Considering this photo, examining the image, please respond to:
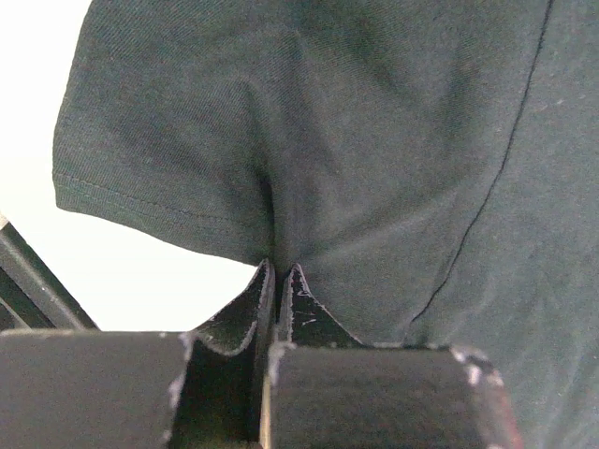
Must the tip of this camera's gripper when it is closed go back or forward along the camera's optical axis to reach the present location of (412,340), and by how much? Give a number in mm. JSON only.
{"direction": "forward", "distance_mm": 32}

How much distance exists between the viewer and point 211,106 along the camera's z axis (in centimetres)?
11.9

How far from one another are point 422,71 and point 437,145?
0.027 m

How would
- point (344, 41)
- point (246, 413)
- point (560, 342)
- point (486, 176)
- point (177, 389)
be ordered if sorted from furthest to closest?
point (560, 342) → point (486, 176) → point (344, 41) → point (246, 413) → point (177, 389)

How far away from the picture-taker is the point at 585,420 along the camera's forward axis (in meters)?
0.230

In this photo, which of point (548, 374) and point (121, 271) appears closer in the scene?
point (121, 271)

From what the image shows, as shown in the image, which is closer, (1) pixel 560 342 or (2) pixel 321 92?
(2) pixel 321 92

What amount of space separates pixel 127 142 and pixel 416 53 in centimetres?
9.8

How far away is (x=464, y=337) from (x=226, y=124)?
0.153 meters

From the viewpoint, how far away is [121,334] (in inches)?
1.35

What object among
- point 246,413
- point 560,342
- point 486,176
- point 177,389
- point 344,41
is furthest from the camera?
point 560,342

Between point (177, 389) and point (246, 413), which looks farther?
point (246, 413)

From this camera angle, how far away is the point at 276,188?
134 millimetres

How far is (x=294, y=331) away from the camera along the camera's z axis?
79mm

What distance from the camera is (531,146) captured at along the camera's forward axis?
13.4 centimetres

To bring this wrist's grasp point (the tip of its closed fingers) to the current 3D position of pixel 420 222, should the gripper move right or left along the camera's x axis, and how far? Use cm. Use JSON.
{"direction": "right", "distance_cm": 5.4}

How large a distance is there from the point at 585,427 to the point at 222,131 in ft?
0.945

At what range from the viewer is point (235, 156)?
129 millimetres

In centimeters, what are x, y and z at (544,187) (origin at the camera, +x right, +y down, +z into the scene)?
(9.7, -1.5, 14.3)

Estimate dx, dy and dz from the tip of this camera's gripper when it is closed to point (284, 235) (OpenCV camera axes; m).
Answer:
(0.000, -0.014, -0.006)

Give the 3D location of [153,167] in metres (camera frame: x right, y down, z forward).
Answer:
(-0.051, -0.021, 0.127)

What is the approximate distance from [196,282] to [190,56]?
8.9 centimetres

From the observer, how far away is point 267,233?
0.476 feet

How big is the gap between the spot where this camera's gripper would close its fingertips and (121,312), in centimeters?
7.8

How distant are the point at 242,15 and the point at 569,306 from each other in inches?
7.70

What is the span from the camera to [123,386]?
0.101 feet

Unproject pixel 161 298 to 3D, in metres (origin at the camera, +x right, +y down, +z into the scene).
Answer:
(-0.060, 0.032, 0.161)
